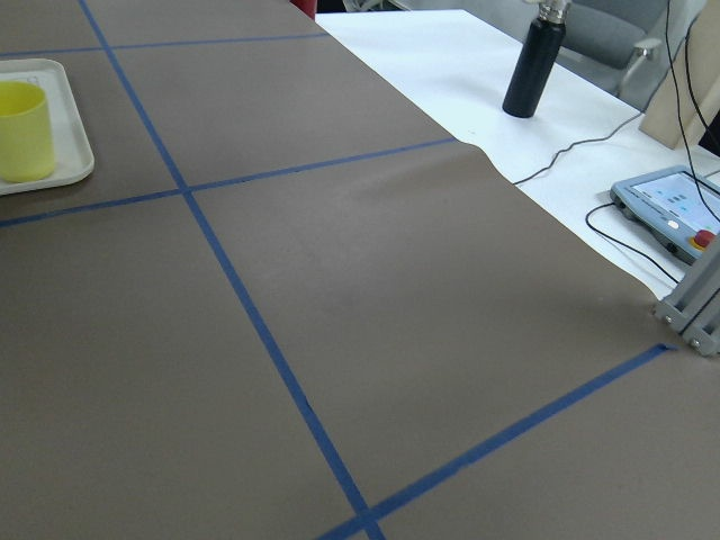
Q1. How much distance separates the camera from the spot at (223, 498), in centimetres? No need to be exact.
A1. Approximately 35 centimetres

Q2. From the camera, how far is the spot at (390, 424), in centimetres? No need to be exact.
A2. Approximately 41 centimetres

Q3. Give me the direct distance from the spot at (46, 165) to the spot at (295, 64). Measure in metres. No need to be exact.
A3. Approximately 0.45 metres

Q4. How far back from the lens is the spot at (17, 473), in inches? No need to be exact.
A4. Approximately 13 inches

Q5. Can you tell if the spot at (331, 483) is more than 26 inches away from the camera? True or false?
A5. False

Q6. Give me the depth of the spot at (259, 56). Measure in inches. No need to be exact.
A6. Approximately 34 inches

